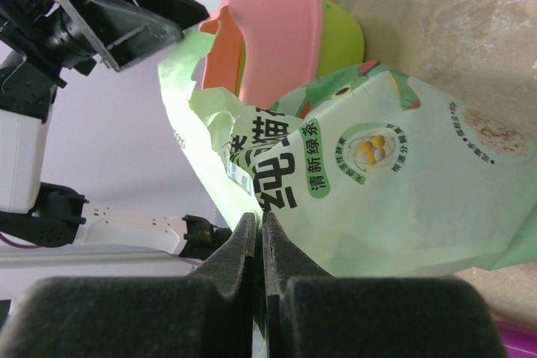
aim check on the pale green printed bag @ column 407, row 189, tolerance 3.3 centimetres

no

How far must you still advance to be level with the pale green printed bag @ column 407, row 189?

The axial distance from the jaws to the pale green printed bag @ column 407, row 189 is 1.6 centimetres.

